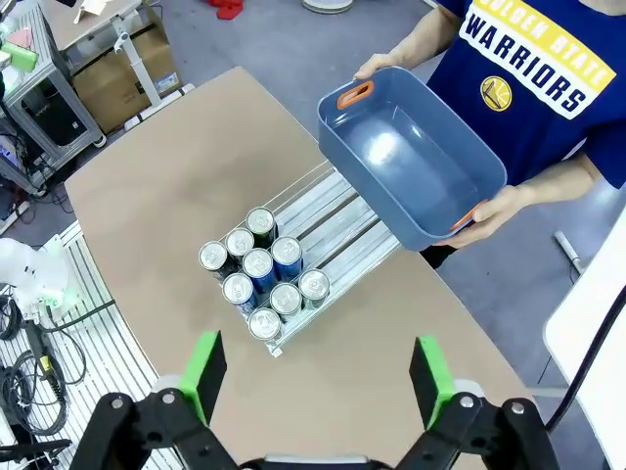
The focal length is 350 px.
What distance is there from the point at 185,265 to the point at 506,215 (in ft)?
2.043

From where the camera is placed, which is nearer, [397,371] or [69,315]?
[397,371]

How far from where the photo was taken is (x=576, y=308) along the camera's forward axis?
0.713m

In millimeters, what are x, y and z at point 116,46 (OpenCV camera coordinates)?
(-915, -919, 1285)

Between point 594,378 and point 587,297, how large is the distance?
0.219 meters

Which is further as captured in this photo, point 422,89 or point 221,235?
point 221,235

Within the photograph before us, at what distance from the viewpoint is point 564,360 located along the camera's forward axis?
671mm

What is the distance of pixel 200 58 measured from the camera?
202.2cm

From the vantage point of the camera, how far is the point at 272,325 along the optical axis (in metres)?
0.547

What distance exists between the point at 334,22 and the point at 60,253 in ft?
7.429

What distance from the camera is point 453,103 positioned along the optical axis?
0.605 m

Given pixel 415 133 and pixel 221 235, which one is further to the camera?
pixel 221 235

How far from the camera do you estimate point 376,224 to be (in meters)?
0.754

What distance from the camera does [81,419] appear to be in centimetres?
70.9

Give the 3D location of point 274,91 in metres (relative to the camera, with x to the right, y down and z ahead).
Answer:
(-0.225, -0.894, 1.941)

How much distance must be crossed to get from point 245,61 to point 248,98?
1.409m

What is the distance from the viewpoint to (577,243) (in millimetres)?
1736

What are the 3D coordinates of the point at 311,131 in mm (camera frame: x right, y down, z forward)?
(-6, -613, 1874)

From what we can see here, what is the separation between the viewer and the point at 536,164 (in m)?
0.547

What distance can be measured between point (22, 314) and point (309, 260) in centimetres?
87.2

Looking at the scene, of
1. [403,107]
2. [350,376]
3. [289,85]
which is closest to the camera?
[403,107]

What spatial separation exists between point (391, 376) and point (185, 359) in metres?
0.418

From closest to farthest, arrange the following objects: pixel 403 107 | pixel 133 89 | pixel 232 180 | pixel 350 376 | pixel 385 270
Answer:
pixel 403 107, pixel 350 376, pixel 385 270, pixel 232 180, pixel 133 89
